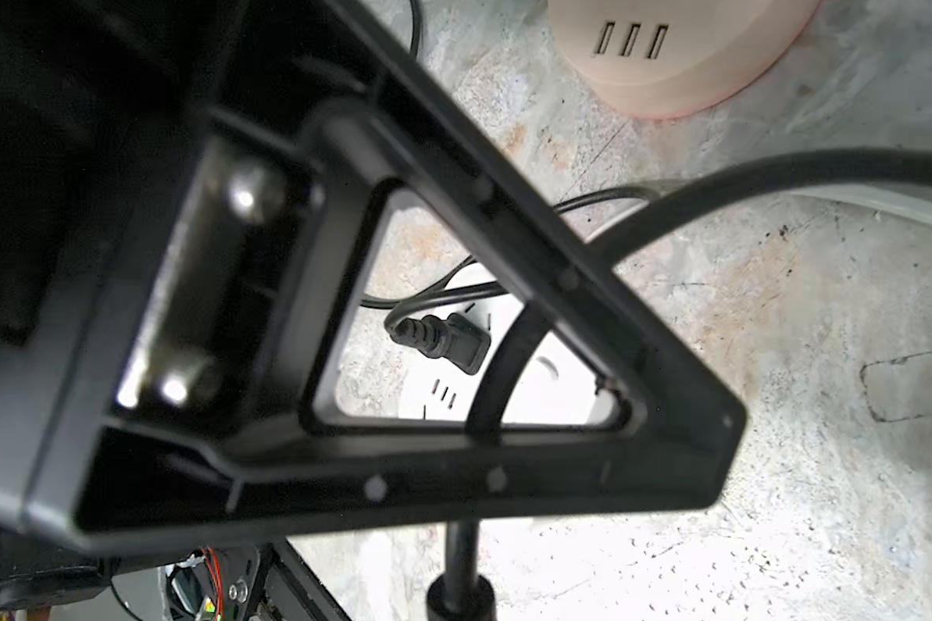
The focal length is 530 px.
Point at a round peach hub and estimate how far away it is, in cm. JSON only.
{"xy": [691, 6], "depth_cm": 19.2}
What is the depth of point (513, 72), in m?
0.279
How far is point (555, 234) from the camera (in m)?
0.066
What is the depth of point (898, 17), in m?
0.179
